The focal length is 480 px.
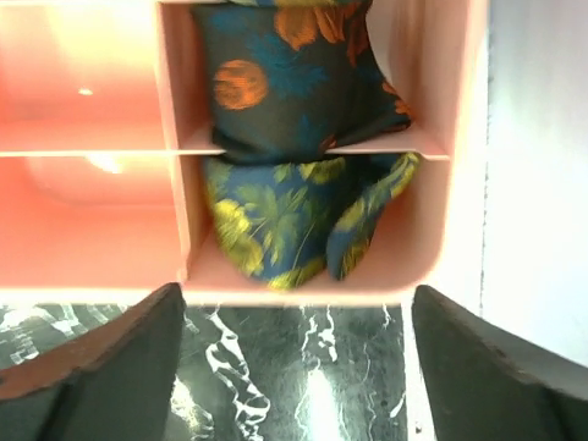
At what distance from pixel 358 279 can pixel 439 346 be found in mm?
99

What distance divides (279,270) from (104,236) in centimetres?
10.7

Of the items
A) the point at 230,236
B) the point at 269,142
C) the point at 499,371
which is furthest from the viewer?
the point at 230,236

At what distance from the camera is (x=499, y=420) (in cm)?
8.1

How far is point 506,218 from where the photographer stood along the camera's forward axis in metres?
0.30

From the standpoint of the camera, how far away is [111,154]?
0.21 meters

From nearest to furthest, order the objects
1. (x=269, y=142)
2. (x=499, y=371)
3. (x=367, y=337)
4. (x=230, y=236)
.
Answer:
(x=499, y=371) → (x=269, y=142) → (x=230, y=236) → (x=367, y=337)

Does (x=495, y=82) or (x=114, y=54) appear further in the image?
(x=495, y=82)

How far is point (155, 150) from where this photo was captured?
0.21 meters

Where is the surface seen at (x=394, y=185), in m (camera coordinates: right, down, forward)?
(0.040, -0.014, 0.190)

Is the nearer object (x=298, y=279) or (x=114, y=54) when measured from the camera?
(x=298, y=279)

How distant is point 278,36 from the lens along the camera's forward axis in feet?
0.58

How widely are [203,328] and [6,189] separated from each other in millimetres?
147

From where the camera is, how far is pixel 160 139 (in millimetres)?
223

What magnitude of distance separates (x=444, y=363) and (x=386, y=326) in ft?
0.69

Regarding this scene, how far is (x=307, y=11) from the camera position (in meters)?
0.18

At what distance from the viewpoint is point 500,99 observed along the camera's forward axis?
277mm

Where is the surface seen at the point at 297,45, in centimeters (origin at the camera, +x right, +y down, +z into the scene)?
(0.1, -6.5, 17.9)

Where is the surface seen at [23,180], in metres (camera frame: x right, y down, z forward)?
(-0.154, -0.023, 0.274)

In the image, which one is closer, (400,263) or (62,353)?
(62,353)

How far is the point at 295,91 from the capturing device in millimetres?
184

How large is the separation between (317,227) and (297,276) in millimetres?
24

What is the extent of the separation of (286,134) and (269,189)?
0.92 inches
